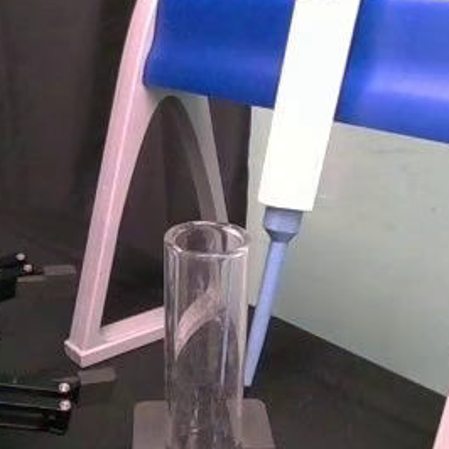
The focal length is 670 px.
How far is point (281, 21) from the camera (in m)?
0.360
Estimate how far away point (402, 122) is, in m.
0.307
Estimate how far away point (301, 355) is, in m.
0.512
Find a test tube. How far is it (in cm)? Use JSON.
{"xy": [189, 375], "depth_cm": 13.4}
